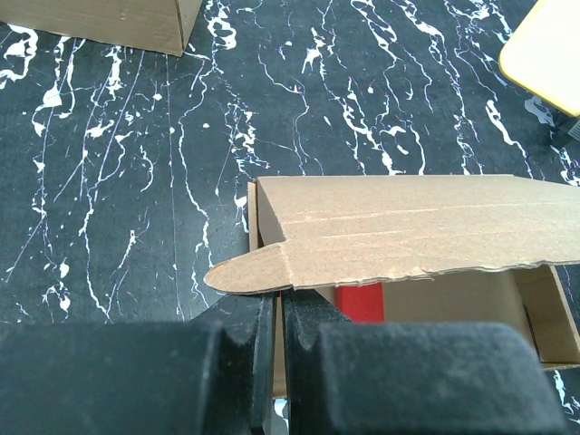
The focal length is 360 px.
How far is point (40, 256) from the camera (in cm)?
22.8
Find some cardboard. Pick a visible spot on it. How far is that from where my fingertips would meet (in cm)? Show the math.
Where the fingertips would meet: pixel (279, 265), depth ≈ 14.9 cm
Cardboard: pixel (459, 248), depth ≈ 11.1 cm
Forward = object depth - fingertip depth = 11.1 - 14.9 = -3.8 cm
Right of the fingertips ≈ 5.7 cm
Down from the fingertips ≈ -1.0 cm
Distance = √(forward² + right² + down²) = √((-3.8)² + 5.7² + (-1.0)²) = 6.9 cm
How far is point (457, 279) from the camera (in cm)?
25.5
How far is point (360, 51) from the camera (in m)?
0.348
